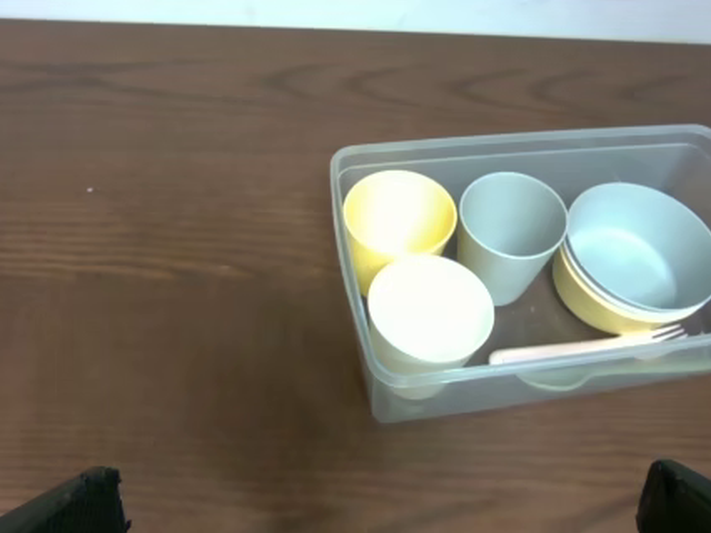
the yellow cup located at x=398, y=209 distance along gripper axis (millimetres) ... 324
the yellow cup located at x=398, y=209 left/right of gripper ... right
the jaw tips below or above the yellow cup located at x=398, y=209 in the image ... below
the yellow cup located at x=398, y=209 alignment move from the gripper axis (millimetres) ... 19 right; 46 down
